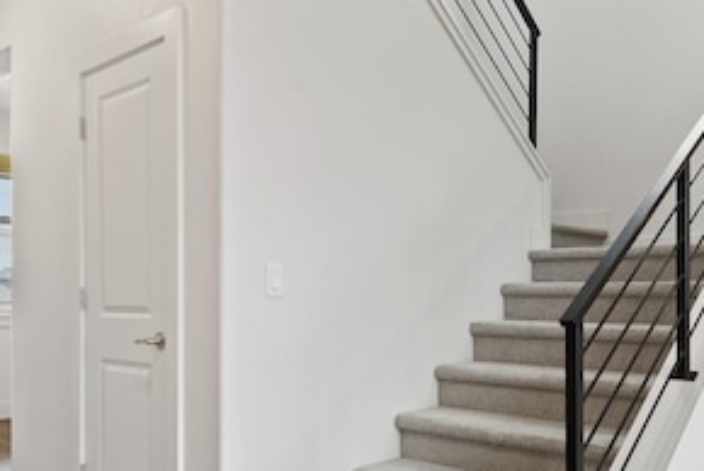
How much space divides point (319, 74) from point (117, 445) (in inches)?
66.3

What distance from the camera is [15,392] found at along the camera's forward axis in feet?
13.1

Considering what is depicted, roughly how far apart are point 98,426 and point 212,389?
92cm

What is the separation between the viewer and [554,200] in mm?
4950

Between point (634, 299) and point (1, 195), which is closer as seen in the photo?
point (634, 299)

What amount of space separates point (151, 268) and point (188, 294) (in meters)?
0.30

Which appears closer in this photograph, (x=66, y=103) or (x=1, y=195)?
(x=66, y=103)

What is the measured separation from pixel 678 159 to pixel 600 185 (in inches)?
94.4

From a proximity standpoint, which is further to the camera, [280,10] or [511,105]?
[511,105]

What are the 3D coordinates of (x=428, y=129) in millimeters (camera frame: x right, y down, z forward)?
(362, -471, 3426)

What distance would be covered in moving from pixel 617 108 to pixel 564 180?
0.58 m

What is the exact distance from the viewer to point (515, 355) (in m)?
3.38

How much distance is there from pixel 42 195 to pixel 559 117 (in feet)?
10.1

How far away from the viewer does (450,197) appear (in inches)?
138

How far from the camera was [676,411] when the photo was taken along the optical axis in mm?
2255

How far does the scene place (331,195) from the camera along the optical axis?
299cm

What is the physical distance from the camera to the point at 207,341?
2697 mm

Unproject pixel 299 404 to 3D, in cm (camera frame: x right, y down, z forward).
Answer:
(-18, 63, 283)

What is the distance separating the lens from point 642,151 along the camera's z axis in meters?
4.48

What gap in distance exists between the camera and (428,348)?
335cm

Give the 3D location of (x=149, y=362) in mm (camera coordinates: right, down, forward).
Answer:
(-741, 495, 3022)

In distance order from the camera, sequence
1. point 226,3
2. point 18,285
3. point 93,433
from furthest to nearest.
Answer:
point 18,285, point 93,433, point 226,3

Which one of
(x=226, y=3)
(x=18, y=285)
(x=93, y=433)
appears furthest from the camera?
(x=18, y=285)
